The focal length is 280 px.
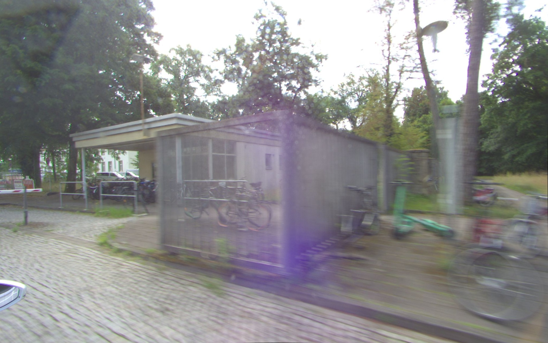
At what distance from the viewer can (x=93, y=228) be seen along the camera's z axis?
7596 millimetres

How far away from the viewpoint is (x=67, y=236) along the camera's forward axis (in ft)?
22.7

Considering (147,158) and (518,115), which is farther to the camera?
(518,115)

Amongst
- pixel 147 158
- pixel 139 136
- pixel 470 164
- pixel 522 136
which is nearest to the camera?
pixel 470 164

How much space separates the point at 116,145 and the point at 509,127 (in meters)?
45.6

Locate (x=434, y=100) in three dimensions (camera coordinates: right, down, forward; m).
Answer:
(3.42, -1.56, 5.97)

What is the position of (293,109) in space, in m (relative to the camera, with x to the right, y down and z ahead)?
(0.26, -0.87, 3.77)

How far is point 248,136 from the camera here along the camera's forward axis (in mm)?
4004

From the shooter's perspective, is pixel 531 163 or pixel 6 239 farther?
pixel 531 163

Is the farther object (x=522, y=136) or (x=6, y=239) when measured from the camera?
(x=522, y=136)

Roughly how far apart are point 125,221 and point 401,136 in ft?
85.7

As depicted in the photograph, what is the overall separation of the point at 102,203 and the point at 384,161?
41.0ft

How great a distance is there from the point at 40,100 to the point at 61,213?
31.2 feet

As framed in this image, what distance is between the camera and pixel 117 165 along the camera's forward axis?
61.9 metres

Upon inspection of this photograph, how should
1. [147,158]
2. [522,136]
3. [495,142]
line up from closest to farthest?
[147,158]
[522,136]
[495,142]

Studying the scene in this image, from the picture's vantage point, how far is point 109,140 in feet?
49.6

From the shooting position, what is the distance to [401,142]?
24889mm

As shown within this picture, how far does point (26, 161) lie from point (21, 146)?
7.00m

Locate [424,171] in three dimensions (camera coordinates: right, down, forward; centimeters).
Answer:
(689, -21, 1284)

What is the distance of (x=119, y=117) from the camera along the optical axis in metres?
20.4

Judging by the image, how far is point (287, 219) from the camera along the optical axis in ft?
26.7

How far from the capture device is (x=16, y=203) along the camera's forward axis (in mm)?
15793

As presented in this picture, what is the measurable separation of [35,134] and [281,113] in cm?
2377
